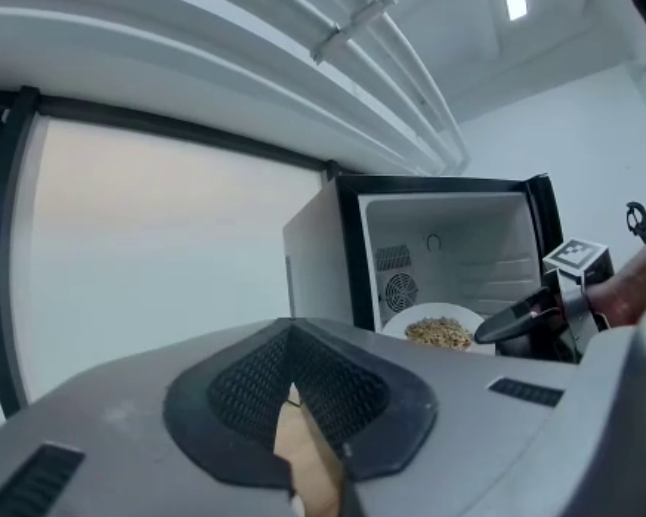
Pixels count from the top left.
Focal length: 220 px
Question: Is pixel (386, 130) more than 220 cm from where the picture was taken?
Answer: No

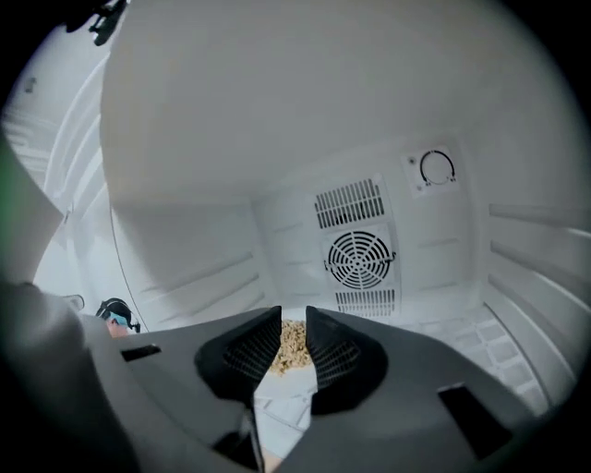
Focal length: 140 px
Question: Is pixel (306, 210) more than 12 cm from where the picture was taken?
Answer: Yes

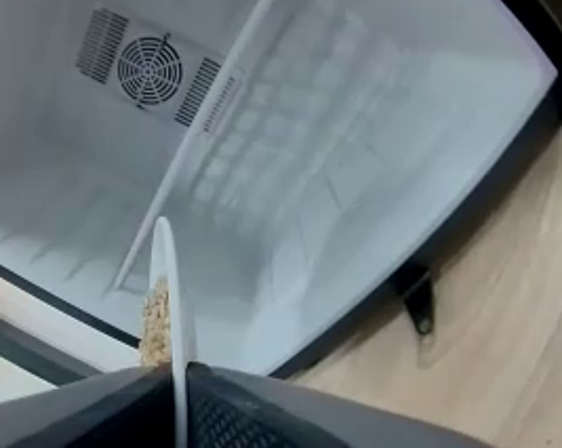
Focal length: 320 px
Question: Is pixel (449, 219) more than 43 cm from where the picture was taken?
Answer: No

